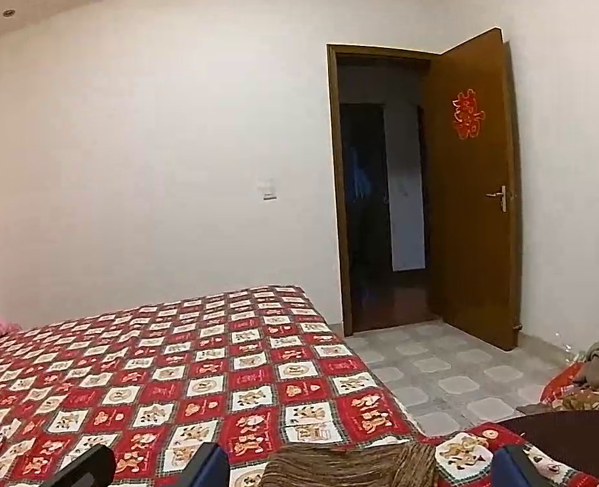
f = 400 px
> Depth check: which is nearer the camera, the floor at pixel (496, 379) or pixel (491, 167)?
floor at pixel (496, 379)
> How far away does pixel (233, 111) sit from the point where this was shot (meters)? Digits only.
2.57
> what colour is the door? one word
Brown
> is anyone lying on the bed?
No, nobody's on it.
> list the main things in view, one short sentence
A bed with a patterned cover, an open door with a red decoration, a wall switch, a tiled floor and some items at the right edge.
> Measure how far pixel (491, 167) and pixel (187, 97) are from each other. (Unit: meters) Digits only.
1.98
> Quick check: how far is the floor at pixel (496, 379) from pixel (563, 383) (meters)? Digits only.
0.47
